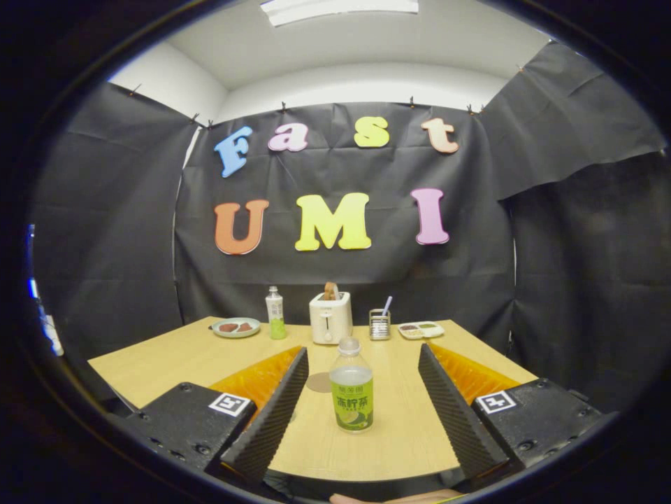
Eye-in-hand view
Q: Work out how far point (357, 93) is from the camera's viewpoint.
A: 44.2 inches
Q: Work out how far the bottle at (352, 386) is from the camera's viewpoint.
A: 8.9 inches
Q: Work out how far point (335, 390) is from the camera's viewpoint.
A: 9.3 inches
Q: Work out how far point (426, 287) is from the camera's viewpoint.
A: 37.1 inches
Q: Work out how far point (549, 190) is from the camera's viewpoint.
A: 23.0 inches
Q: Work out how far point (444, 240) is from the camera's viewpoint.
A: 37.3 inches
